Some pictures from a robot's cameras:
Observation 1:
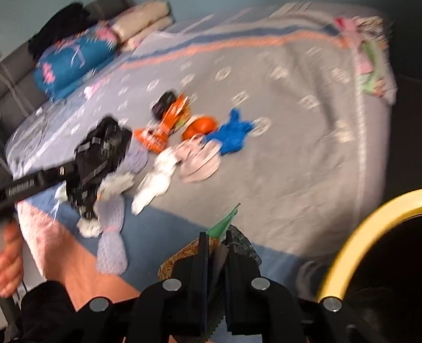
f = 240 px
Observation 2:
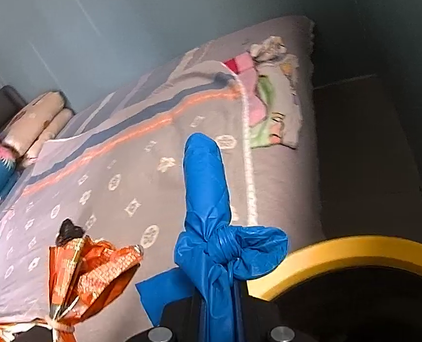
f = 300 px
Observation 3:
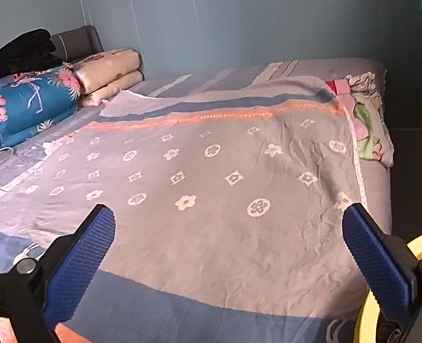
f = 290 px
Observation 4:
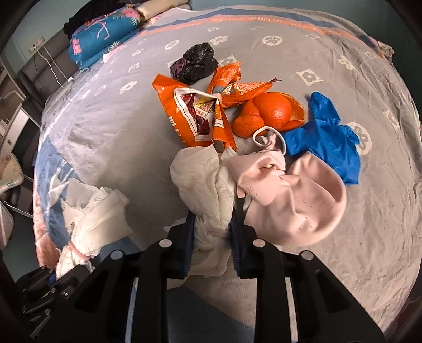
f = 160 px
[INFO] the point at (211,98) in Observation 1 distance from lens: 56.0 cm
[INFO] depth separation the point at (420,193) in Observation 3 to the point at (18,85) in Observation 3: 32.0 cm
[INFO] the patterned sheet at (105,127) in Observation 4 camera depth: 24.8 cm
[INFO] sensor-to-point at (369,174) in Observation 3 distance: 51.5 cm
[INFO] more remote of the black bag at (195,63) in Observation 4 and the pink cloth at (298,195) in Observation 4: The black bag
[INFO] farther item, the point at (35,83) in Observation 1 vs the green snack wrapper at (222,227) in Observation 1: The point at (35,83) in Observation 1
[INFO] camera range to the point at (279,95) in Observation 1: 47.4 cm
